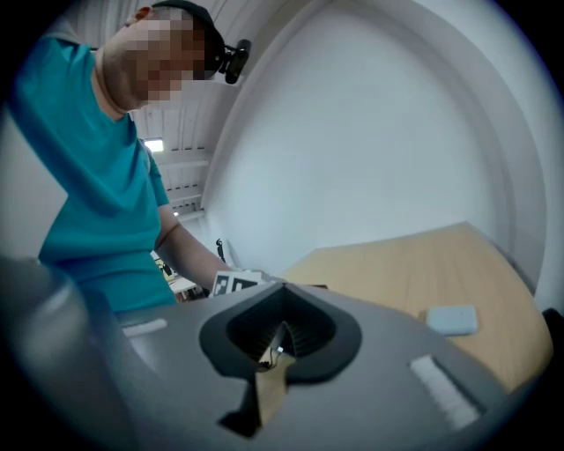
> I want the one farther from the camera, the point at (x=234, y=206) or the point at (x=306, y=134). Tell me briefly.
the point at (x=234, y=206)
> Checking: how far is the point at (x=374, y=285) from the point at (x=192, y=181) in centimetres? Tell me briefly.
approx 395 centimeters
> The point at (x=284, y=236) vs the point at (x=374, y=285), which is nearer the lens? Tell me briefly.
The closer one is the point at (x=374, y=285).
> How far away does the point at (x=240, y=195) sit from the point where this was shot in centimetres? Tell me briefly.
174 centimeters or so.
